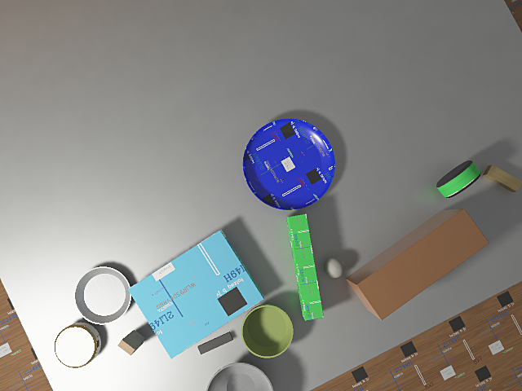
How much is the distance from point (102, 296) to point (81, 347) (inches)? 4.1
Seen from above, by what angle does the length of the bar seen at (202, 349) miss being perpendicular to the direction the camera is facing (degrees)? 24
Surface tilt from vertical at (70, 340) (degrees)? 90
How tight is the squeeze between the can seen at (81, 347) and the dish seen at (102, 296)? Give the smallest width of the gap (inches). 0.4
